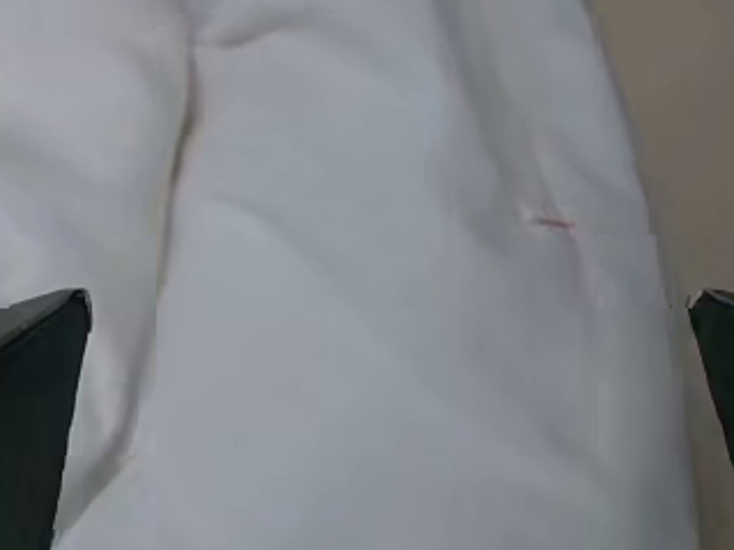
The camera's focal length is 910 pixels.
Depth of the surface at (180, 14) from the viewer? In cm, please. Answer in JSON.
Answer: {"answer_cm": 29.7}
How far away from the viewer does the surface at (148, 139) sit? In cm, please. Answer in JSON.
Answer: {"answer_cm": 28.2}
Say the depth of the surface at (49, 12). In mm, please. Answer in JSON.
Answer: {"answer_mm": 290}
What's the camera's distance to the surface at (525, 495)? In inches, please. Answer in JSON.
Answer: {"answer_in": 8.1}
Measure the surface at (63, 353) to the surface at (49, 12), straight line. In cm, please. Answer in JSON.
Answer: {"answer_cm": 22.6}
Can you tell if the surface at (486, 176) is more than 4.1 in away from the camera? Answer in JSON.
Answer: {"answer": true}
